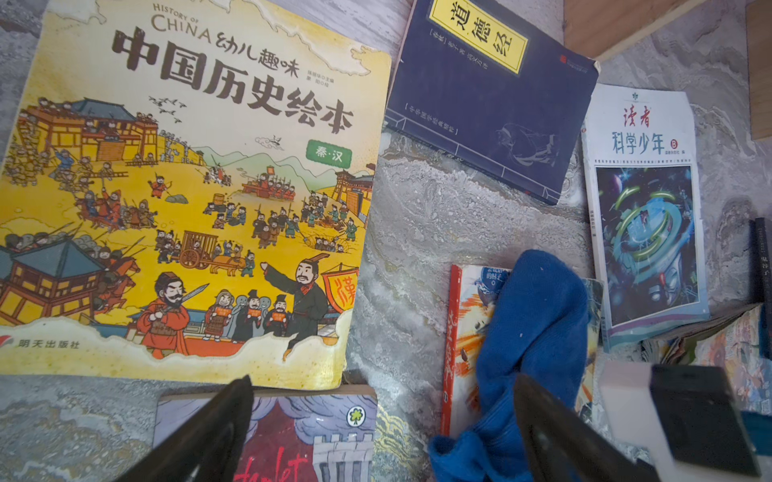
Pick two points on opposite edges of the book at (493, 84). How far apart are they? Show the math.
Actual size: about 13.4 cm
Edge pixels: (457, 158), (525, 20)
Apparent size = sqrt((525 - 457)^2 + (158 - 20)^2) = 154 px
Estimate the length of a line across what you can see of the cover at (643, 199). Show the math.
Actual size: about 26.1 cm
Edge pixels: (634, 89), (655, 334)
Apparent size = sqrt((655 - 634)^2 + (334 - 89)^2) = 246 px
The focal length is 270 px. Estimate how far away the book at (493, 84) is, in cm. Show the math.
Depth = focal length * actual size / apparent size = 270 * 13.4 / 154 = 23.5 cm
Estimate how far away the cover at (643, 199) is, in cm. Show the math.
Depth = focal length * actual size / apparent size = 270 * 26.1 / 246 = 28.6 cm
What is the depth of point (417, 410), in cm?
21.1
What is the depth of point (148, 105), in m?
0.158
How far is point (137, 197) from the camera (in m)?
0.155
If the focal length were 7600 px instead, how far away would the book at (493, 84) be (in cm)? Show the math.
Depth = focal length * actual size / apparent size = 7600 * 13.4 / 154 = 661.3 cm
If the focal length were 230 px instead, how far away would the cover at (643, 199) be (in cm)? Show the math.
Depth = focal length * actual size / apparent size = 230 * 26.1 / 246 = 24.4 cm
